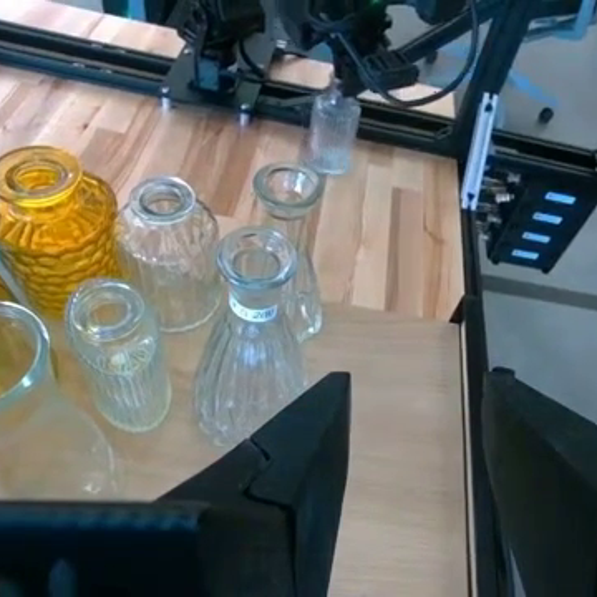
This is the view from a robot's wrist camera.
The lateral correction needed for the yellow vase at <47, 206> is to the left.
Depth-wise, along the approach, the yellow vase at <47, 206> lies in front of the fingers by 8 in.
